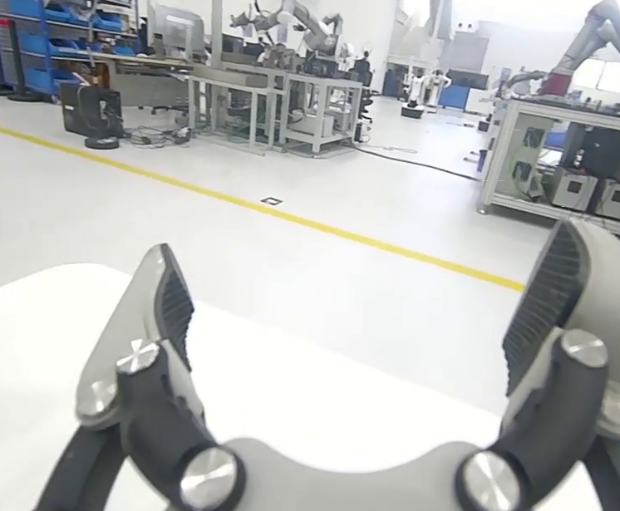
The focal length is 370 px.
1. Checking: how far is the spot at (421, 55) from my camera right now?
20.0 feet.
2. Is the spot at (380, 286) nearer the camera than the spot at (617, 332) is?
No.
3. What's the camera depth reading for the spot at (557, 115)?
8.0 feet.
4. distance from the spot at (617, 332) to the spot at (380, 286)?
5.9 feet.
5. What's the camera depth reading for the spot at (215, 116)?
13.6 feet.
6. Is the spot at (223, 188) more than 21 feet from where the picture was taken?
No.
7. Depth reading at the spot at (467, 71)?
19.7 feet.
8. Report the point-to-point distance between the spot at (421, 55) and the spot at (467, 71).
2.9 feet.
